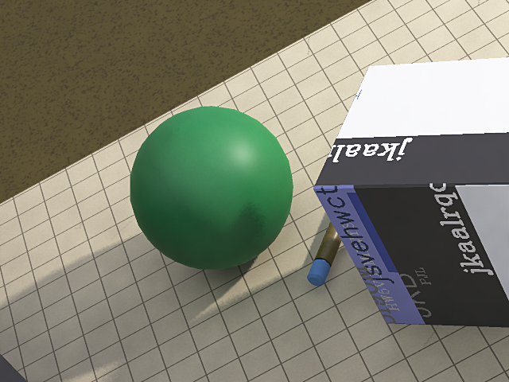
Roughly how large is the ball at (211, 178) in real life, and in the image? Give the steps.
Actual size ≈ 6.6 cm
Edge pixels: (211, 106), (211, 269)
Apparent size = 269 − 106 = 163 px
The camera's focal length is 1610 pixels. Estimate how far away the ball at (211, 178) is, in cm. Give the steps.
Distance from the camera = focal length × actual size ÷ apparent size = 1610 × 6.6 ÷ 163 = 65.2 cm
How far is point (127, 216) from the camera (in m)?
0.730
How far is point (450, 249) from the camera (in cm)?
56.6
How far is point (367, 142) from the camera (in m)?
0.573
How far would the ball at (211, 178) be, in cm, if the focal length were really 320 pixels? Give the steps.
Distance from the camera = focal length × actual size ÷ apparent size = 320 × 6.6 ÷ 163 = 13.0 cm
